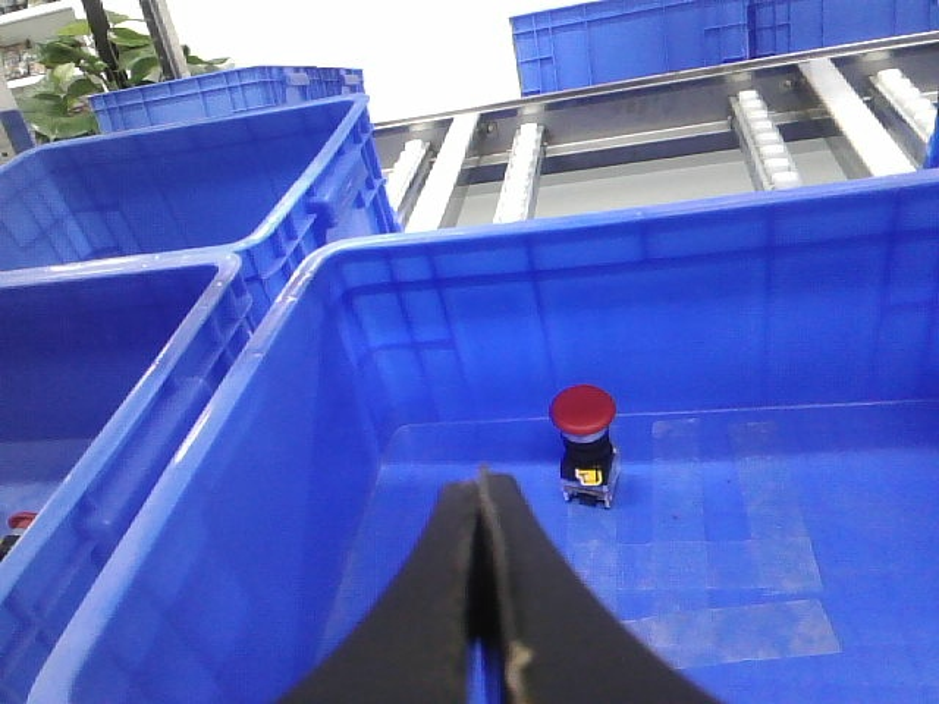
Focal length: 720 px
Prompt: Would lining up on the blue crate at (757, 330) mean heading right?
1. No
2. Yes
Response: 2. Yes

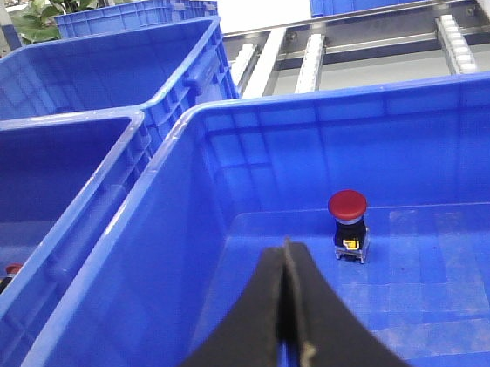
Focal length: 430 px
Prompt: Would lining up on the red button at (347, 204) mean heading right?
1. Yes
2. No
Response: 1. Yes

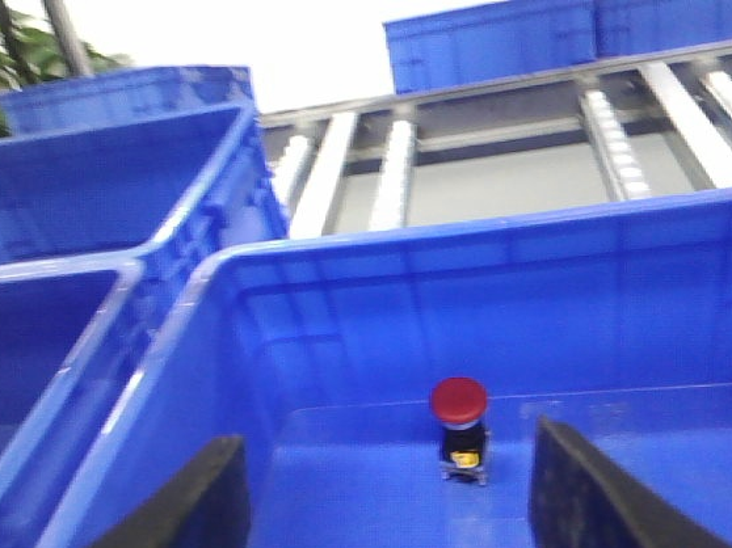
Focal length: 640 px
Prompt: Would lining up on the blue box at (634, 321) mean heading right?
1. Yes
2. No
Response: 1. Yes

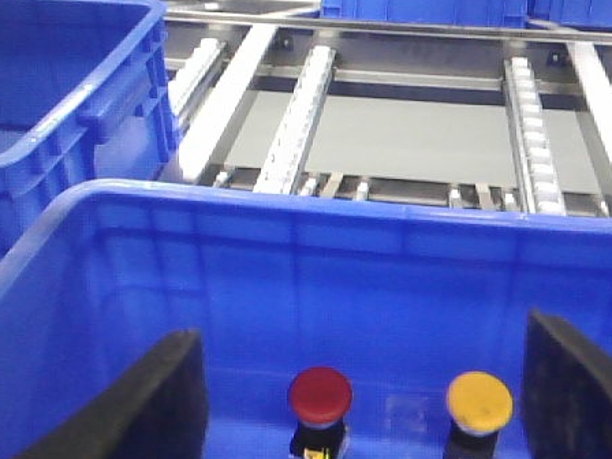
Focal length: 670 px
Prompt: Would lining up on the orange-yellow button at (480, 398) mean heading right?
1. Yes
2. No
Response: 1. Yes

